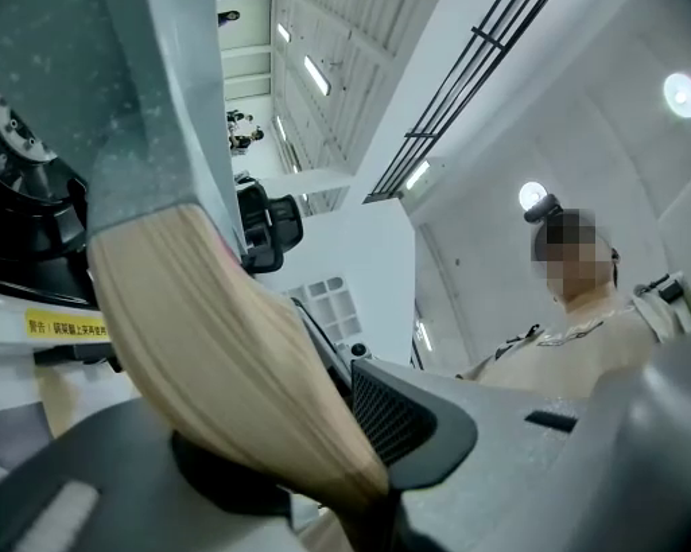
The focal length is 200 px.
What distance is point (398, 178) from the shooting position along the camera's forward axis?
11.111 ft

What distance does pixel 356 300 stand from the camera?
3160 millimetres

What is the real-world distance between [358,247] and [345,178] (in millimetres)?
1166

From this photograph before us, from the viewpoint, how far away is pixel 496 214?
155.35 inches

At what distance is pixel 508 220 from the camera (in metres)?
3.72

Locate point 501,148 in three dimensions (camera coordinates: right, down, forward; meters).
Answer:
(2.974, -2.314, 2.935)

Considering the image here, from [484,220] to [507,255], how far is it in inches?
37.96

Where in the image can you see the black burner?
[6,152]

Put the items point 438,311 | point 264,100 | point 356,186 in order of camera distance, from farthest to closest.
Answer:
point 438,311 → point 264,100 → point 356,186

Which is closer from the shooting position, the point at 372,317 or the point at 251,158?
the point at 372,317

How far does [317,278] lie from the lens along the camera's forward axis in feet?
9.90

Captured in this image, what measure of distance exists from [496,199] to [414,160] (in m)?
2.38

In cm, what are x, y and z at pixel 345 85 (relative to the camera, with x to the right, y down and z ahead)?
(5.9, -269.2, 221.7)

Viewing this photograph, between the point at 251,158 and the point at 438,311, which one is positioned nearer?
the point at 251,158

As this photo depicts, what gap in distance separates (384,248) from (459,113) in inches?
93.89

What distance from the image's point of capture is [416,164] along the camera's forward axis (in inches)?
122.88

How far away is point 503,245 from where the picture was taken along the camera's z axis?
4039mm

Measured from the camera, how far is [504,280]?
4.23 meters

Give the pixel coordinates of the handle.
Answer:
(221, 356)
